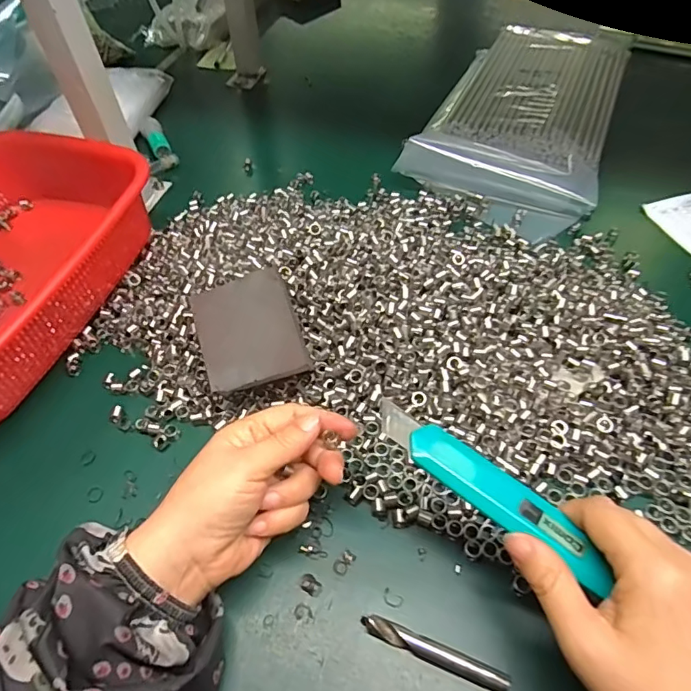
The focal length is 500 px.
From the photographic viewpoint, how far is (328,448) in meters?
0.288

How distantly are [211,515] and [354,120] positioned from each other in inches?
27.39

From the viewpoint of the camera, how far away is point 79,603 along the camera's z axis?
22.1cm

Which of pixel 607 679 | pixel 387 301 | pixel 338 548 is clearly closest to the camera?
pixel 607 679

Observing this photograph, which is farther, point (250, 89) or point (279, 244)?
point (250, 89)

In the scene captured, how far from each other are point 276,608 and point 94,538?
0.109m

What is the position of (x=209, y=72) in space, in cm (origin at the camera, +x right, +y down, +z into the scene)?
(-20.8, -41.8, 76.8)

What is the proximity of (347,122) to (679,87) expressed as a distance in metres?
0.472

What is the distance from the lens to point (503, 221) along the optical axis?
0.507 meters

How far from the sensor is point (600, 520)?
232 millimetres

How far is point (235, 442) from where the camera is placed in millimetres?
280

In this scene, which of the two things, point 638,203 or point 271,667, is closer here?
point 271,667

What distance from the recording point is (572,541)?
0.802 feet

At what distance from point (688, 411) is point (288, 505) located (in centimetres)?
28.4

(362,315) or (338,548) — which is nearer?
(338,548)

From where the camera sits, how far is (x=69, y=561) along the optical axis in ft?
0.770

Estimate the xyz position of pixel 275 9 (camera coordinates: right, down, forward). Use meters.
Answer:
(-0.129, -0.616, 0.917)

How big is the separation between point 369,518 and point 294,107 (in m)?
0.649

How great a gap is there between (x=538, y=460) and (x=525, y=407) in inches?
1.48

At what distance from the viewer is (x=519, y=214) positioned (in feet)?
1.677

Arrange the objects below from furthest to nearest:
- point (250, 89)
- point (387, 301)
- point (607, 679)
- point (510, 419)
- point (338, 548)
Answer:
point (250, 89) > point (387, 301) > point (510, 419) > point (338, 548) > point (607, 679)

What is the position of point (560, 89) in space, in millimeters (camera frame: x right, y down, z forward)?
(262, -312, 610)

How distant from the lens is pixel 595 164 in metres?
0.538
